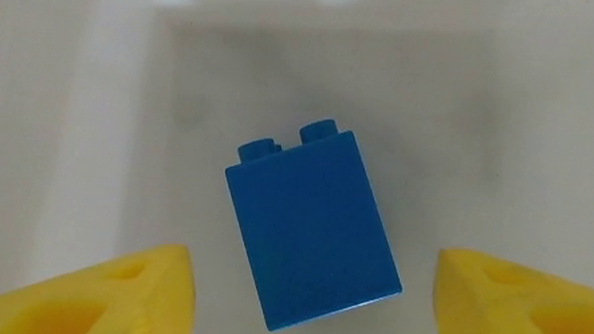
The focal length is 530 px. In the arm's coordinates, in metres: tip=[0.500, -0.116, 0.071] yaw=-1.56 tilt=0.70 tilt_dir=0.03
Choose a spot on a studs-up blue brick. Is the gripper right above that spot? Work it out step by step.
Studs-up blue brick: pixel (321, 260)
Where the gripper would land: (317, 260)
Offset right in the picture ≈ 0.001 m
Offset up in the picture ≈ 0.000 m
Picture right, in the arm's axes = (cos(yaw), sin(yaw)) = (cos(-1.56), sin(-1.56)) = (0.011, -1.000)
Picture up, in the arm's axes = (-sin(yaw), cos(yaw)) = (1.000, 0.011)
Move = offset right * picture right + offset up * picture up = 0.001 * (0.011, -1.000) + 0.000 * (1.000, 0.011) = (0.000, -0.001) m
Goal = tip + move = (0.500, -0.116) + (0.000, -0.001) = (0.500, -0.117) m
Length of the move = sqrt(0.000^2 + (-0.001)^2) = 0.001 m
Lined up (within 0.02 m)? 0.001 < 0.02, so yes
